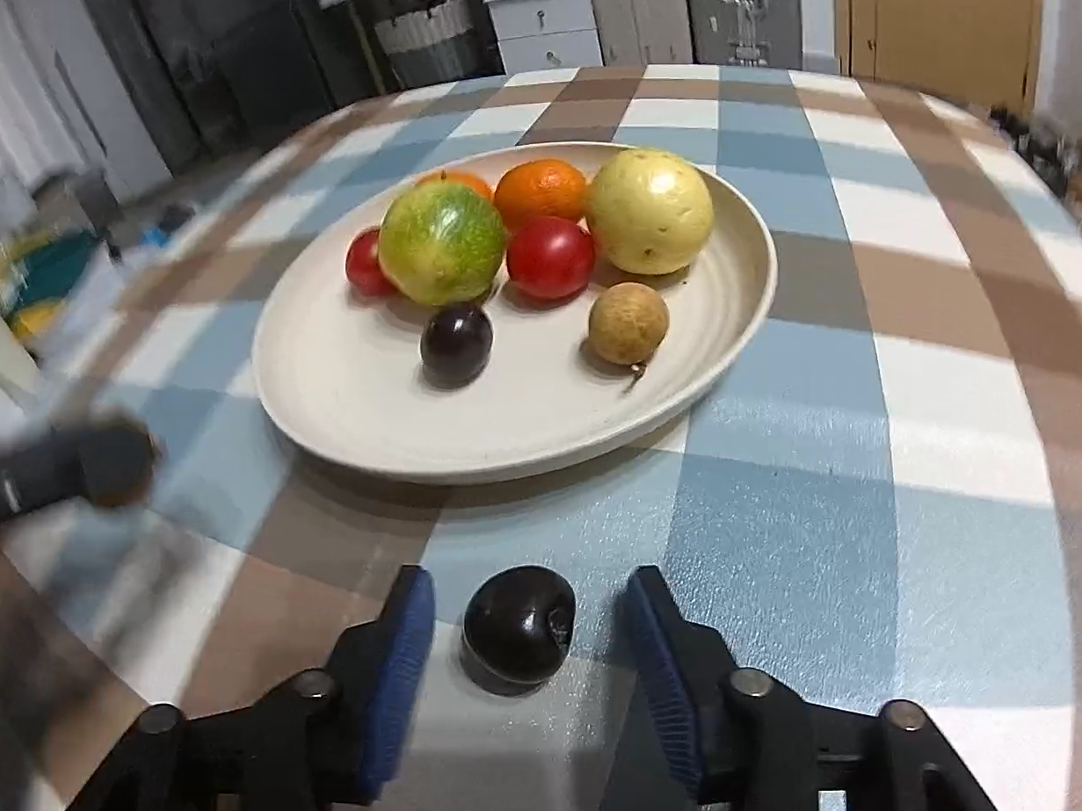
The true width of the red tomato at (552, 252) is 3.3 cm.
